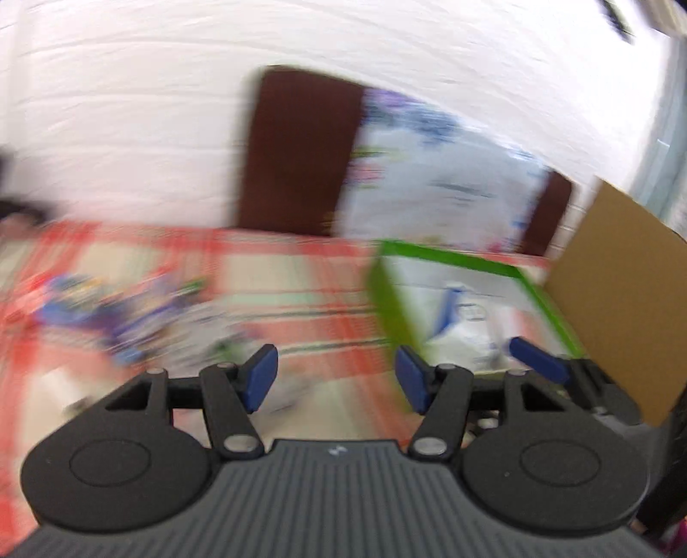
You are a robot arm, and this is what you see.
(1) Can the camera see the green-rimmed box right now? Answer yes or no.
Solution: Yes.
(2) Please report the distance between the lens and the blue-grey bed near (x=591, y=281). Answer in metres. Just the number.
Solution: Not in the image.
